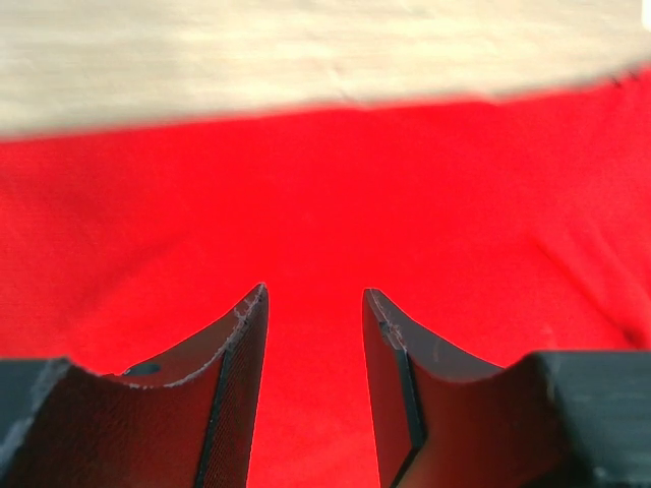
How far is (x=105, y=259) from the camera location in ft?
0.72

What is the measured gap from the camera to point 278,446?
27.4 centimetres

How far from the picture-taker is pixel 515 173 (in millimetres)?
307

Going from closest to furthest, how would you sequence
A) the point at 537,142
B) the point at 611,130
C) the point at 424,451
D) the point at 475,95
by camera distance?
the point at 424,451
the point at 475,95
the point at 537,142
the point at 611,130

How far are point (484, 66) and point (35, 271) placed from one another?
12.27 inches

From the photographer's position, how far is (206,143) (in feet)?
0.75

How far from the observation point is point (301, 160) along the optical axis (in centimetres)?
24.9

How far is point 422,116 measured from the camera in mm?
272

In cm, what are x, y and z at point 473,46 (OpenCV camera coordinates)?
(10.3, -14.0, 27.7)

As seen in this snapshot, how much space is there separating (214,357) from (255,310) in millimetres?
36

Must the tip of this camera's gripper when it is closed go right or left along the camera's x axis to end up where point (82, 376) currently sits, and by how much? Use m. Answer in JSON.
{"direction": "left", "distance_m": 0.019}

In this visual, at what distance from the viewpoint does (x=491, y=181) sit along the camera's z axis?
30.0 cm

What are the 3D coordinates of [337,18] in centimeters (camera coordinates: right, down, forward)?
(0.7, -14.0, 24.3)

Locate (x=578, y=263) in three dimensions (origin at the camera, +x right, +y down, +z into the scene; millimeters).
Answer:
(218, 15, 343)

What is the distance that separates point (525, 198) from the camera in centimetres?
31.3

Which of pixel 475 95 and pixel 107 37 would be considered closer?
pixel 107 37

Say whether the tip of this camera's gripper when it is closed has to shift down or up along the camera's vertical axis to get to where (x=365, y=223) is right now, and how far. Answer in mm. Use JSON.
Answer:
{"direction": "up", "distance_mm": 34}

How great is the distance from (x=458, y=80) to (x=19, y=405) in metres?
0.30

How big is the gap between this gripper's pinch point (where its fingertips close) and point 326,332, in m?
0.13

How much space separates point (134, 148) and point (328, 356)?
17.7 centimetres

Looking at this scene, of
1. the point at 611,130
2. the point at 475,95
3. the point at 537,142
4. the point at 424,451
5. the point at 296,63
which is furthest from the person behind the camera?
the point at 611,130

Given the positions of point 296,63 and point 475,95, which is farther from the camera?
point 475,95

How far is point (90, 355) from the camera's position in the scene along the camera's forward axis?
8.86 inches

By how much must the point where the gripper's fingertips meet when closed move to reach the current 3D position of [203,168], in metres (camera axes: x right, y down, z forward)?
(-0.067, -0.063, 0.080)

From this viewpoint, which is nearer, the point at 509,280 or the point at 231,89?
the point at 231,89

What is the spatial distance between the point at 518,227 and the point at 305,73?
201 millimetres

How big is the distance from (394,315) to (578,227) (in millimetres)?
298
